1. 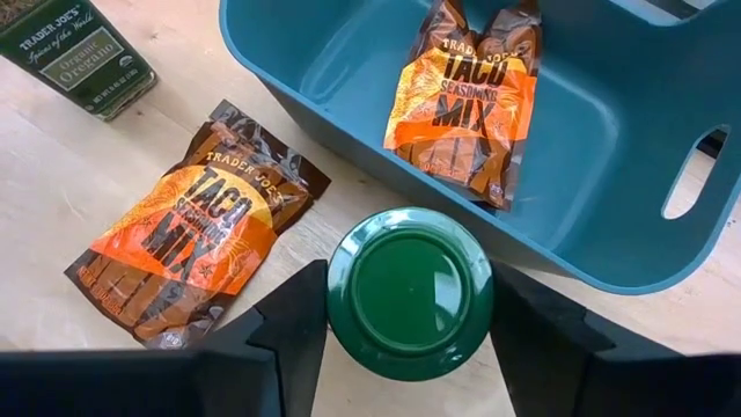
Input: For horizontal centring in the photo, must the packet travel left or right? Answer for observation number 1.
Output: Right.
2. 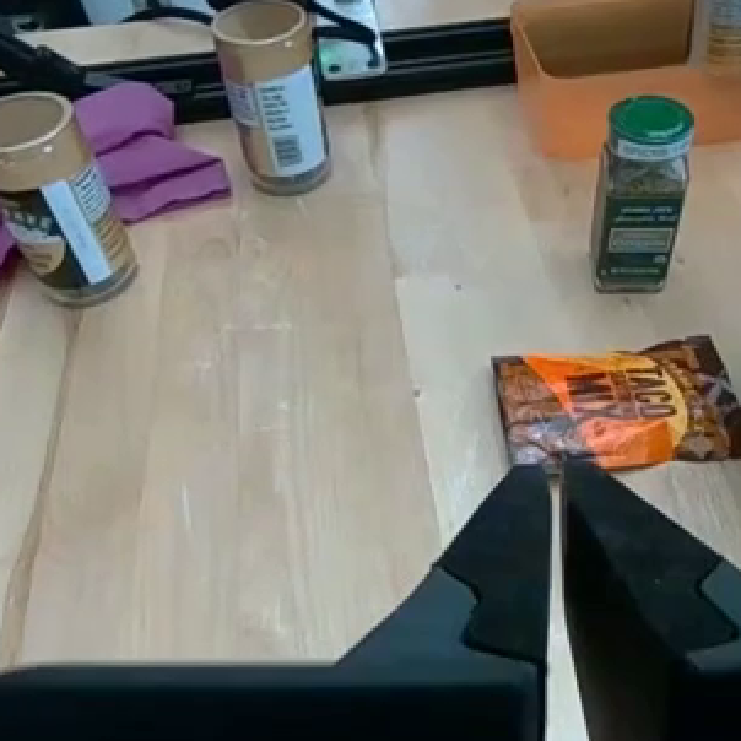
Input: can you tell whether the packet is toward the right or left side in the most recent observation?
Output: Right.
